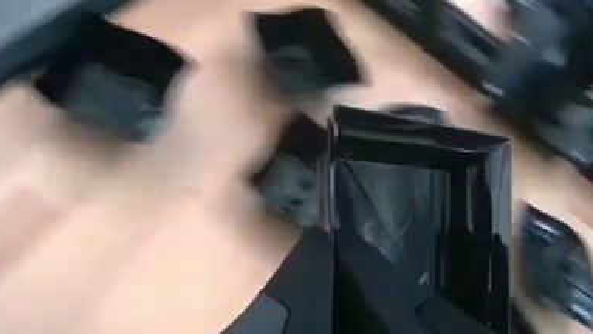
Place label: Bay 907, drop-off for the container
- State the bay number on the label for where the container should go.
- Bay 907
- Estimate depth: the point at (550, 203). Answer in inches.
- 19.4 inches
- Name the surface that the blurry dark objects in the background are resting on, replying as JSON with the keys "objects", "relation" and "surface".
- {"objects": "blurry dark objects", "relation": "on", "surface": "light beige surface"}
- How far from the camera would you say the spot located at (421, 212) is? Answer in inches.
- 5.0 inches
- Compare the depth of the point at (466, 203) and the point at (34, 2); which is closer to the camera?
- The point at (466, 203)
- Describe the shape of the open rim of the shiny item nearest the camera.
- The open rim is roughly rectangular.
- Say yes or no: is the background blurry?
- Yes, it is blurry.
